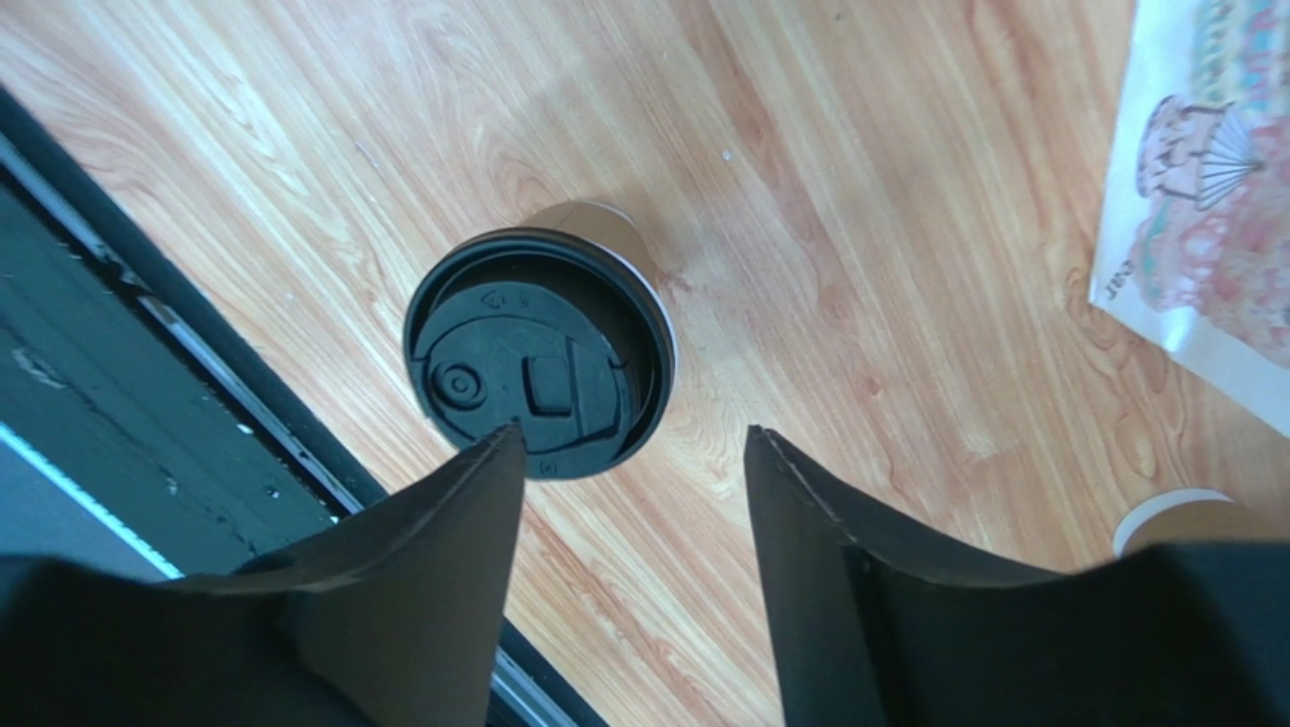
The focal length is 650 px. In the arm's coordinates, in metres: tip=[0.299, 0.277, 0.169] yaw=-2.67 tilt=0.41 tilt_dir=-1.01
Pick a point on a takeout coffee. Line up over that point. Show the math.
Takeout coffee: pixel (538, 364)
Going straight down, the gripper lands at: (643, 330)
Error right in the image ≈ -0.031 m
Error up in the image ≈ -0.006 m
Image right, in the arm's axes = (cos(yaw), sin(yaw)) = (cos(-2.67), sin(-2.67)) = (-0.891, -0.454)
Image up, in the arm's axes = (-sin(yaw), cos(yaw)) = (0.454, -0.891)
Move = error right * image right + error up * image up = -0.031 * (-0.891, -0.454) + (-0.006) * (0.454, -0.891) = (0.025, 0.019) m
New position = tip + move = (0.299, 0.277) + (0.025, 0.019) = (0.324, 0.296) m
Distance to move = sqrt(0.025^2 + 0.019^2) = 0.031 m
Lined up to begin with (within 0.02 m)? 0.031 >= 0.02, so no
